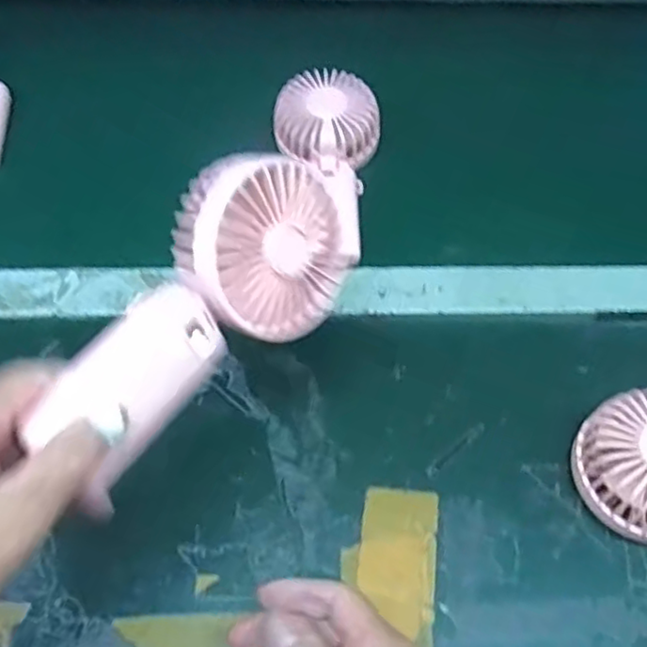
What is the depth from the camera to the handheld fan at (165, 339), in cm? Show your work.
Opposite edges: (306, 164), (26, 454)
True size parallel to the image plane ≈ 19.1 cm
Apparent size = √((306 - 26)² + (454 - 164)²) = 403 px
Focal length ≈ 650 px
Distance = focal length · true size / apparent size = 650 · 19.1 / 403 = 30.8 cm
